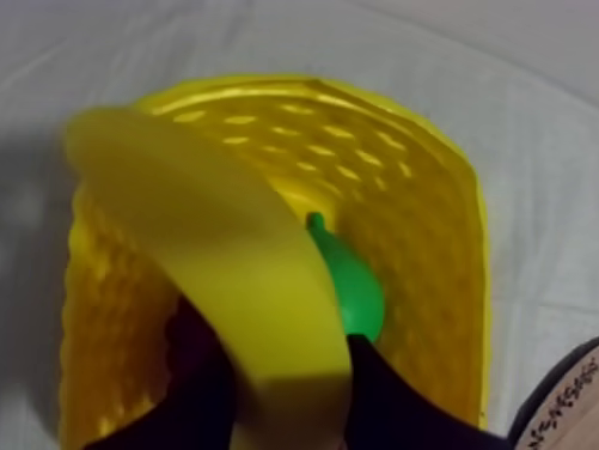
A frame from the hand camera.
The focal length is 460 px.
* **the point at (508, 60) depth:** 15.6 inches.
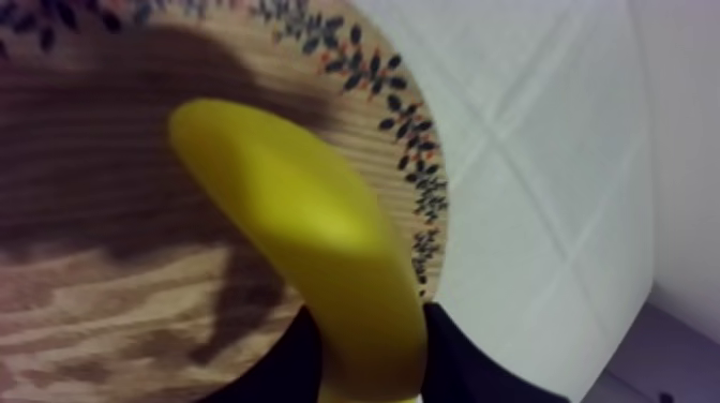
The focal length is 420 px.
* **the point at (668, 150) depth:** 15.3 inches.
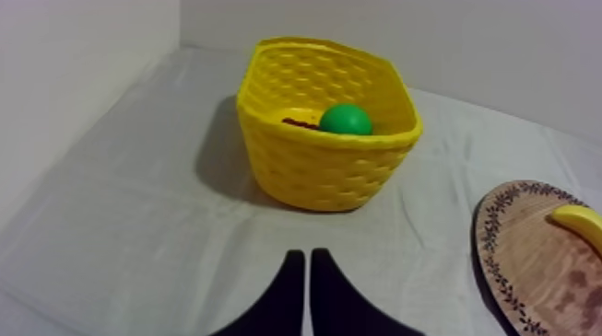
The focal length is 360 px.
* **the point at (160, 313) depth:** 10.8 inches.
